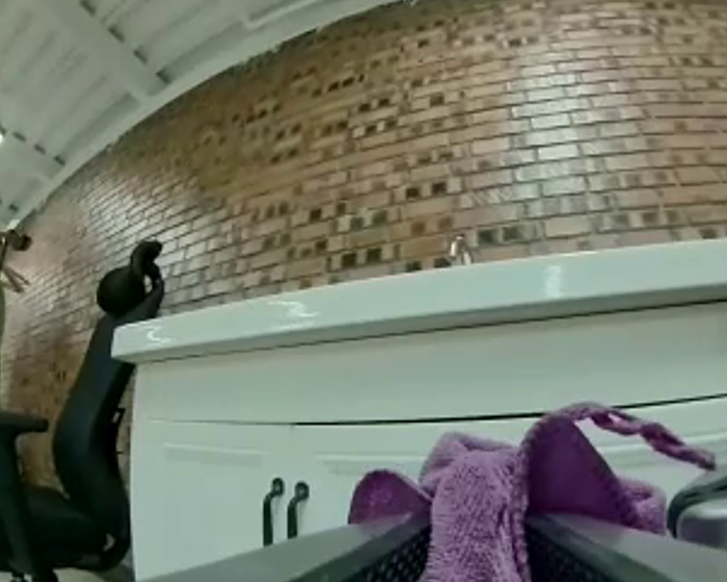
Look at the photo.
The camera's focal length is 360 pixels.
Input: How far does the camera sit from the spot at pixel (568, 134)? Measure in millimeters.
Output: 894 millimeters
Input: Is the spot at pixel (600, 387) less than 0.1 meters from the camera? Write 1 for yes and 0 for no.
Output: 0
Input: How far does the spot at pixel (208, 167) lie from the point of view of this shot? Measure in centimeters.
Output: 161.8 centimeters
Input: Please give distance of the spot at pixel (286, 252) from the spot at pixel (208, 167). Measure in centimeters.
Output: 73.6 centimeters
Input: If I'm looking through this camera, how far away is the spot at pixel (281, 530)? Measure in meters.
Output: 0.385 meters
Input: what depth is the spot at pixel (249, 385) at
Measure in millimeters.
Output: 473 millimeters
